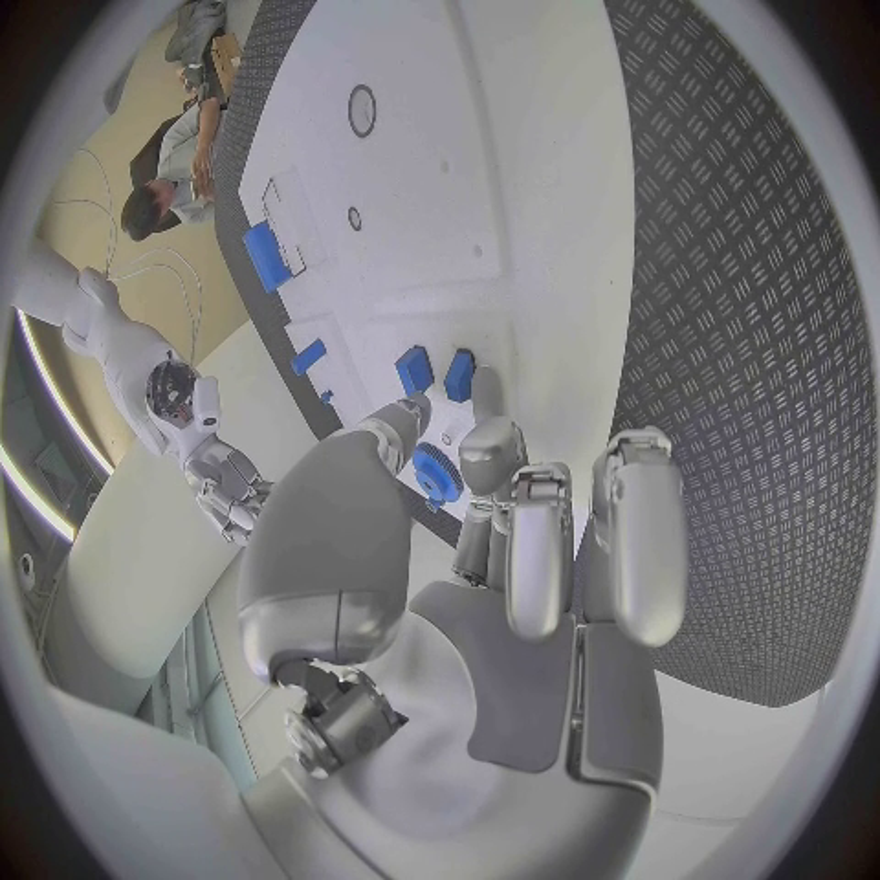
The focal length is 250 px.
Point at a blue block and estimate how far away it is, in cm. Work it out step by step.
Location: (417, 374)
Endpoints: (398, 375), (430, 366)
Size in pixels = sqrt((430 - 398)**2 + (375 - 366)**2) = 33 px
Real size ~ 2.0 cm
Distance = focal length * real size / size in pixels = 250 * 2.0 / 33 = 15.2 cm
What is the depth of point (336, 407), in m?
0.34
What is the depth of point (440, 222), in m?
0.10
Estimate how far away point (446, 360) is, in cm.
14.5
